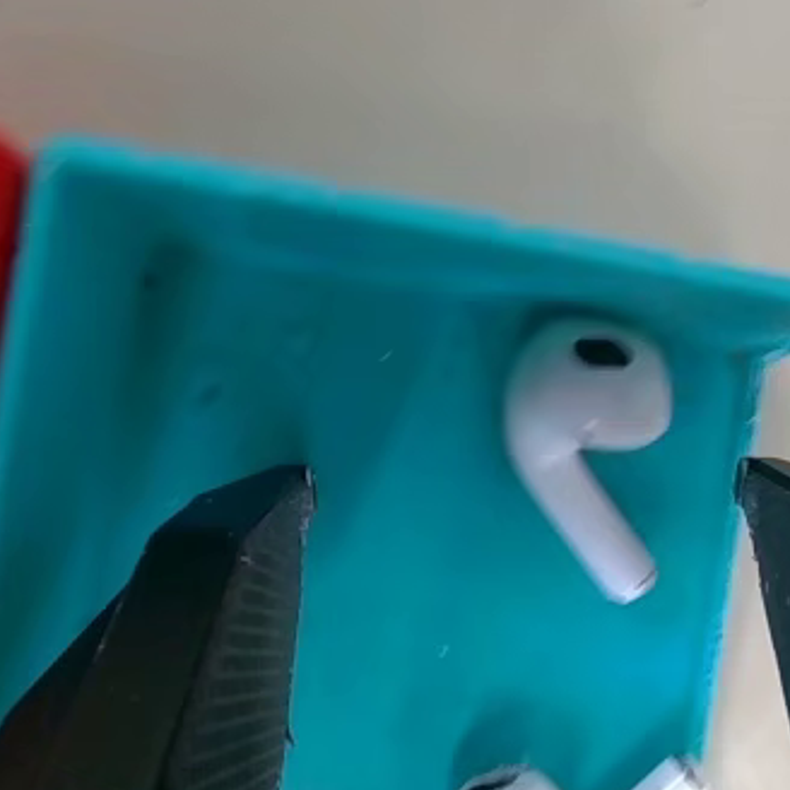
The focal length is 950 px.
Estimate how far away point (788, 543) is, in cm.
9.4
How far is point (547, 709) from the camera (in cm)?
12.5
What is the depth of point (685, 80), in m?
0.129
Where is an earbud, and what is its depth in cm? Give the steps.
Pixel: (591, 386)
Edges: (575, 553), (596, 321)
Size in pixels = √((596 - 575)² + (553 - 321)²) = 233 px
Real size ≈ 2.9 cm
Depth = focal length · real size / size in pixels = 950 · 2.9 / 233 = 11.8 cm
